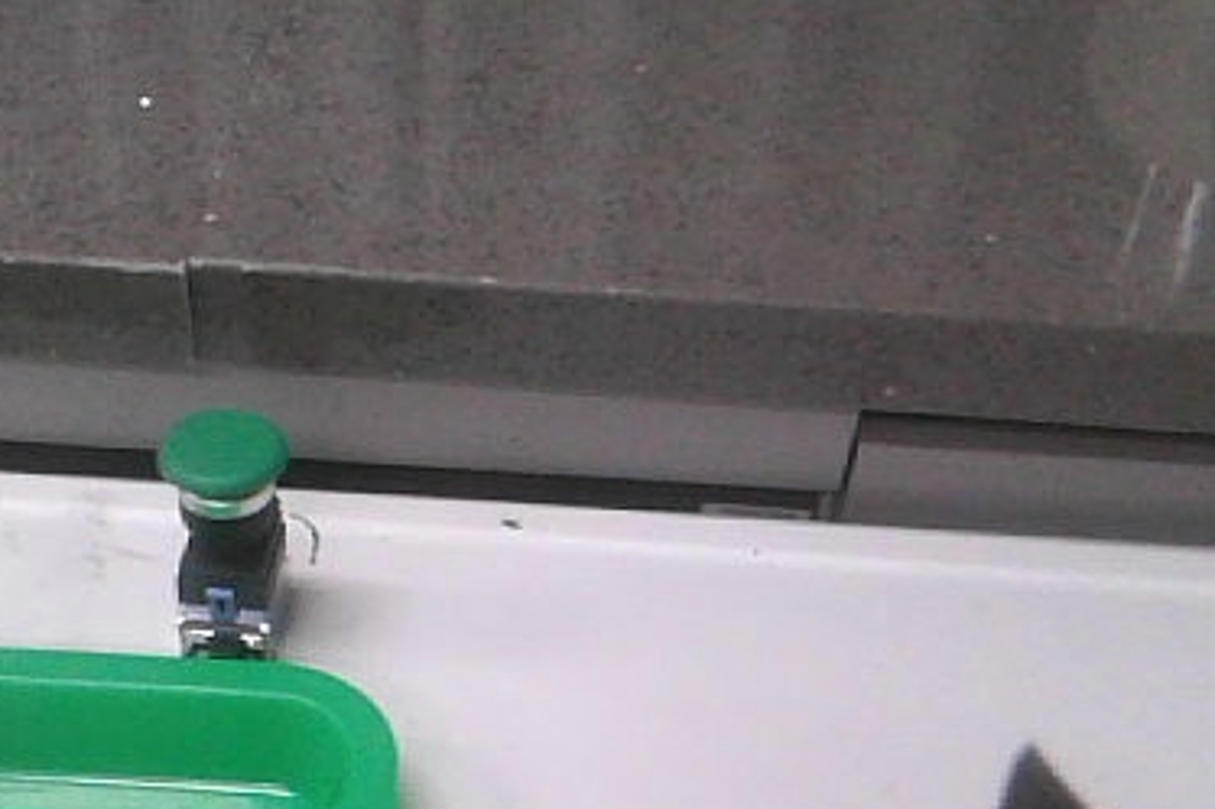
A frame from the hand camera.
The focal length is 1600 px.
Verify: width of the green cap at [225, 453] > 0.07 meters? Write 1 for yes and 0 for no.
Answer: 0
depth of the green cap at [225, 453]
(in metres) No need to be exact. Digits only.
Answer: 0.47
